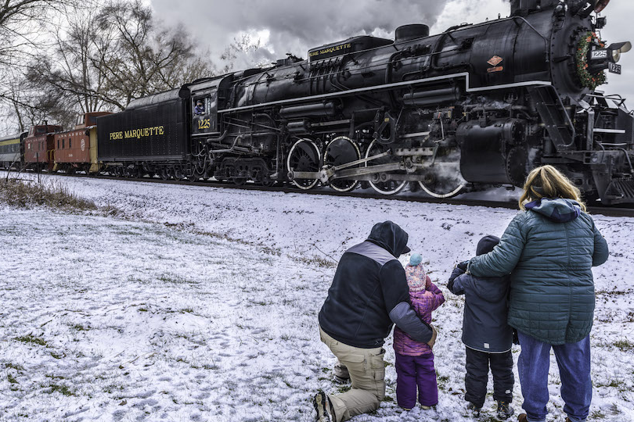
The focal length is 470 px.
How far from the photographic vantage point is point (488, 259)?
282 cm

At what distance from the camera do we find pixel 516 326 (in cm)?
286

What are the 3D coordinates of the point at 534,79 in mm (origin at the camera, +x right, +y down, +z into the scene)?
(3774, -2297, 8141)

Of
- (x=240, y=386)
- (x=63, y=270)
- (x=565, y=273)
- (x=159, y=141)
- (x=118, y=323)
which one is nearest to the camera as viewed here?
(x=565, y=273)

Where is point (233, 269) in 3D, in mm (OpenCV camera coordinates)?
(-1149, 800, 6388)

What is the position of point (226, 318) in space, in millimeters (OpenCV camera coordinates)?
(-866, 1028, 4448)

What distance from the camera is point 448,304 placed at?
544 centimetres

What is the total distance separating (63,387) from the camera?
3.08 m

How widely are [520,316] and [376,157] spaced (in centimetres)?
750

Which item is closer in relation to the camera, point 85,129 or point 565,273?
point 565,273

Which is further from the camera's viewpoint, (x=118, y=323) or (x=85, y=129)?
(x=85, y=129)

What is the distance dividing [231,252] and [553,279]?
560 cm

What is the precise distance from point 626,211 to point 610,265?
1899mm

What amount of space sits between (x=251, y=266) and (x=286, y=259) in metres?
1.07

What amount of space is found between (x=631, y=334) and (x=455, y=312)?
1577 millimetres

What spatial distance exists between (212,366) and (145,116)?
17041mm

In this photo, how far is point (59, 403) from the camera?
2.88 metres

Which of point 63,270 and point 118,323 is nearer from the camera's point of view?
point 118,323

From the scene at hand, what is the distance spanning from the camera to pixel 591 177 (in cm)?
830

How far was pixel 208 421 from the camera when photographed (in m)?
2.78

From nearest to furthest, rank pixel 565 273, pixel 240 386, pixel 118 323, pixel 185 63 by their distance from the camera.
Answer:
pixel 565 273
pixel 240 386
pixel 118 323
pixel 185 63

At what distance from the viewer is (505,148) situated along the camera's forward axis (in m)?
8.02

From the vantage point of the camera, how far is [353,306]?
2.93 m
